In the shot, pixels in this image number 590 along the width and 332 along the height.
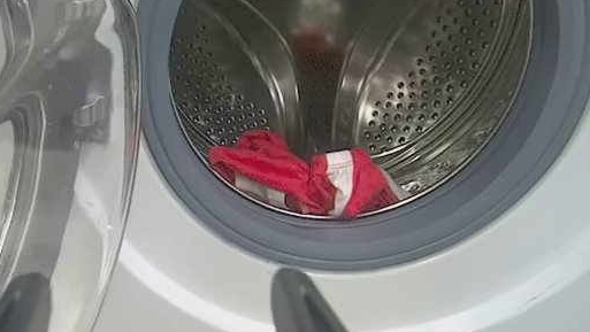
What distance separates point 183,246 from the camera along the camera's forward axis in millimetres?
514

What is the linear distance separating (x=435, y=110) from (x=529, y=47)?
0.350 m

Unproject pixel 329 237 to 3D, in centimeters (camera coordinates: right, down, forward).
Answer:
(3.0, 6.7, 53.0)

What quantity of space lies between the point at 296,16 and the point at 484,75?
0.258m

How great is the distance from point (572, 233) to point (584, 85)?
126 mm

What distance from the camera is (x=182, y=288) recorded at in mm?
526

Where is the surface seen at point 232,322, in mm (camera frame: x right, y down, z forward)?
(-58, 153, 534)

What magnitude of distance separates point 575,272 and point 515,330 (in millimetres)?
69

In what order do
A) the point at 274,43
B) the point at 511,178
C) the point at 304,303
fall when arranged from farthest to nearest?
1. the point at 274,43
2. the point at 511,178
3. the point at 304,303

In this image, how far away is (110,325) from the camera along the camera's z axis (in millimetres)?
521

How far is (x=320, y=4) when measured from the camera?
79.4cm

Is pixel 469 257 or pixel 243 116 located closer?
pixel 469 257

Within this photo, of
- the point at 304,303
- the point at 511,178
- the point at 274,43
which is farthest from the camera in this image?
the point at 274,43

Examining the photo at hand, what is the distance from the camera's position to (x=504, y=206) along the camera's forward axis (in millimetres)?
510

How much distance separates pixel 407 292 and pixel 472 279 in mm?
55

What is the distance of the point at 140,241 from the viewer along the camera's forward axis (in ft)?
1.666

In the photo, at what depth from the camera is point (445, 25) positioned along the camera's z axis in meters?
0.809

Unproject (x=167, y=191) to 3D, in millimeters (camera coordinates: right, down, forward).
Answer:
(-113, 23, 494)

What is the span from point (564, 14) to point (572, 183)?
134 millimetres

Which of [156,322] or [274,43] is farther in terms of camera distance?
[274,43]

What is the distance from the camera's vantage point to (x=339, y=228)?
544mm

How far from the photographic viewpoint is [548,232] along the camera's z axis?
52.1 cm

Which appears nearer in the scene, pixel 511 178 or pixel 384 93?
pixel 511 178
